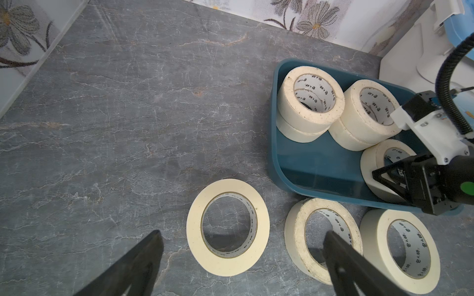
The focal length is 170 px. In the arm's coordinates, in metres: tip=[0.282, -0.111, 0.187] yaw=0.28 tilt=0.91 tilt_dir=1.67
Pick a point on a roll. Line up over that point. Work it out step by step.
Roll: pixel (223, 263)
Where the gripper would land: (215, 230)
Offset right in the picture ≈ 0.008 m
Offset up in the picture ≈ -0.036 m
Picture right, in the arm's axes = (cos(yaw), sin(yaw)) = (cos(0.28), sin(0.28)) = (0.961, 0.276)
Picture up, in the arm's axes = (-sin(yaw), cos(yaw)) = (-0.276, 0.961)
Move = offset right × picture right + offset up × picture up = 0.008 × (0.961, 0.276) + (-0.036) × (-0.276, 0.961) = (0.018, -0.032) m
Goal = tip + move = (0.282, -0.111) + (0.018, -0.032) = (0.300, -0.143) m
Distance to move = √(0.018² + (-0.032)²) = 0.037 m
Lined up to begin with (within 0.02 m)? 0.037 ≥ 0.02, so no
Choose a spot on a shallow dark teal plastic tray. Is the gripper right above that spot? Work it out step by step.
Shallow dark teal plastic tray: pixel (315, 169)
Where the gripper would land: (215, 230)
Offset right in the picture ≈ 0.185 m
Offset up in the picture ≈ 0.099 m
Picture right, in the arm's axes = (cos(yaw), sin(yaw)) = (cos(0.28), sin(0.28)) = (0.961, 0.276)
Picture up, in the arm's axes = (-sin(yaw), cos(yaw)) = (-0.276, 0.961)
Move = offset right × picture right + offset up × picture up = 0.185 × (0.961, 0.276) + 0.099 × (-0.276, 0.961) = (0.150, 0.146) m
Goal = tip + move = (0.282, -0.111) + (0.150, 0.146) = (0.432, 0.035) m
Distance to move = √(0.150² + 0.146²) = 0.209 m
Lined up (within 0.02 m)? 0.209 ≥ 0.02, so no
